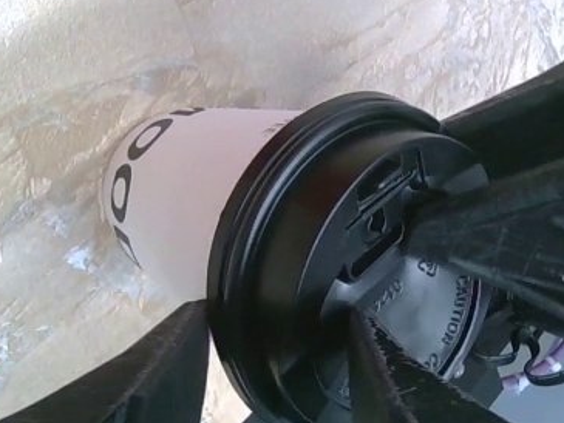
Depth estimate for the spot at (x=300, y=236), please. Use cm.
12.6 cm.
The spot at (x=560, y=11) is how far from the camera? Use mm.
That's 371 mm.
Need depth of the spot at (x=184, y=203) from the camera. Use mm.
Roughly 160 mm from the viewpoint.
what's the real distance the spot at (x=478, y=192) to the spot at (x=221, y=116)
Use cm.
They're about 8.2 cm apart.
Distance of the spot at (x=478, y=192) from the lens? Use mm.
Roughly 143 mm from the viewpoint.
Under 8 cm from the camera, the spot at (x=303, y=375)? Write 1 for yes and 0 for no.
0
